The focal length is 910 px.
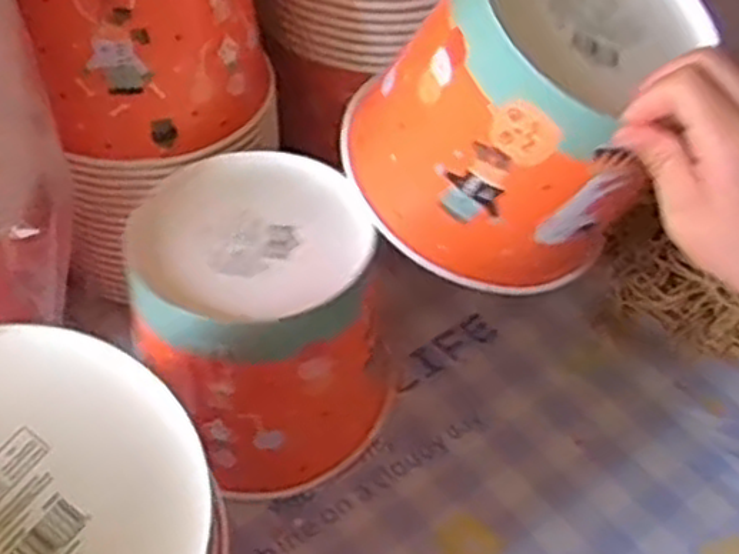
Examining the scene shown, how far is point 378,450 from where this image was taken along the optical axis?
21.80 inches

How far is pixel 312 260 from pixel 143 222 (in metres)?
0.095

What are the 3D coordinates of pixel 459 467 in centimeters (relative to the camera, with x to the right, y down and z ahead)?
(5.5, 11.6, 55.3)

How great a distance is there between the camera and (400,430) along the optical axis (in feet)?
1.861

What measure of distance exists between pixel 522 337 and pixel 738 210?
268mm

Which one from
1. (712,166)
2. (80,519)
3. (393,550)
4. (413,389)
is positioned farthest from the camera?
(413,389)

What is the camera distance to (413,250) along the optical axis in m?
0.490

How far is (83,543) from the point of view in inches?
12.24

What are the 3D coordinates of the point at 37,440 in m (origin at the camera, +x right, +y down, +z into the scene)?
(-0.116, 0.057, 0.320)

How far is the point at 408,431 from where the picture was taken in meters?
0.567

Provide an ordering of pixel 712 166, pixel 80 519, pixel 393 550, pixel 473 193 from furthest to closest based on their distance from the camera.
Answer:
pixel 393 550 → pixel 473 193 → pixel 712 166 → pixel 80 519

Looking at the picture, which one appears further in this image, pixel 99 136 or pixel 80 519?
pixel 99 136

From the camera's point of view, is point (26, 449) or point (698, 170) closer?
point (26, 449)

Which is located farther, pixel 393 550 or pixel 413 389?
pixel 413 389

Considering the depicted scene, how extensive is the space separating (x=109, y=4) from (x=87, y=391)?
23.4cm

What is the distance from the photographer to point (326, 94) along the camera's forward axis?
0.624 meters

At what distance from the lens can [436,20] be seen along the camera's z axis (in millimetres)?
446

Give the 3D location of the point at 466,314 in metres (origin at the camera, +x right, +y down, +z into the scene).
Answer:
(0.067, 0.026, 0.629)

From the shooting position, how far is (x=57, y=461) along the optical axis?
1.048 feet

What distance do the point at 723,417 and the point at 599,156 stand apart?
0.254m

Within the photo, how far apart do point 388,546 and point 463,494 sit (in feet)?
0.186

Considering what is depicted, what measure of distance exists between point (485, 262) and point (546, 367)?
15.2 cm

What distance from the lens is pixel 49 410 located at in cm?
32.3
